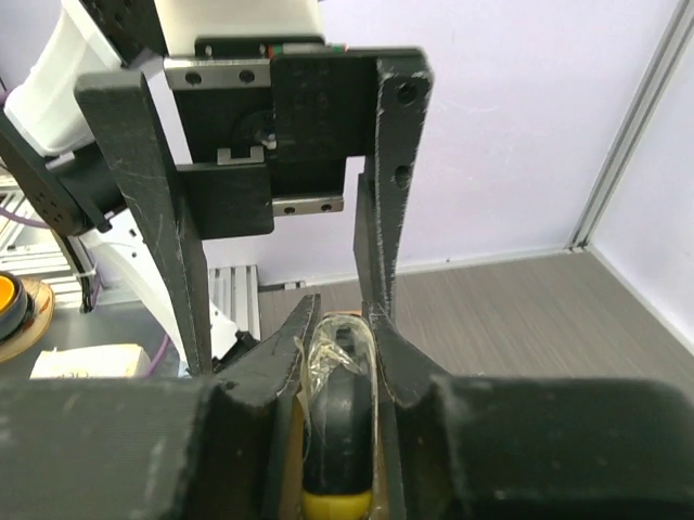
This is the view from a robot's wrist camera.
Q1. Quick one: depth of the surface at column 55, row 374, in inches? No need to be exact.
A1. 22 in.

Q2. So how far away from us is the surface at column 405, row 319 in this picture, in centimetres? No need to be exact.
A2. 75 cm.

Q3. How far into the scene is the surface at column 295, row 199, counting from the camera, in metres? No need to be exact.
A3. 0.22 m.

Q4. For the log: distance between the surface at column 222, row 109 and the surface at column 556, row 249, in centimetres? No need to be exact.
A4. 93 cm.

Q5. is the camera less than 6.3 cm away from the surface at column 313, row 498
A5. No.

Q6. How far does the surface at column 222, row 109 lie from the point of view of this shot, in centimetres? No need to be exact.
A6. 18 cm.

